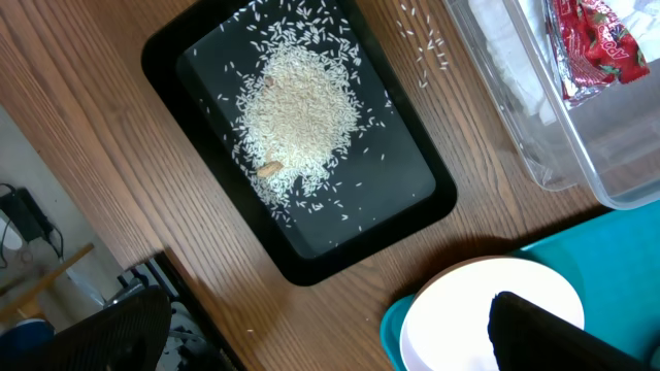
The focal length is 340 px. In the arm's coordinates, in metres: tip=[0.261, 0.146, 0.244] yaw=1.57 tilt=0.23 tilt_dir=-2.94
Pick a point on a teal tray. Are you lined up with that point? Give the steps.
Teal tray: pixel (603, 254)
Where the gripper would land: (342, 162)
Gap right in the picture ≈ 0.273 m
Gap up in the picture ≈ -0.091 m
Picture right, in the arm's axes = (cos(yaw), sin(yaw)) = (cos(1.57), sin(1.57)) = (0.001, 1.000)
Picture up, in the arm's axes = (-sin(yaw), cos(yaw)) = (-1.000, 0.001)
Move = gap right · picture right + gap up · picture up = 0.273 · (0.001, 1.000) + (-0.091) · (-1.000, 0.001) = (0.091, 0.273) m
Goal = tip + move = (0.261, 0.146) + (0.091, 0.273) = (0.352, 0.419) m
Length of the move = √(0.091² + 0.273²) = 0.288 m
Lined up (within 0.02 m)? 0.288 ≥ 0.02, so no
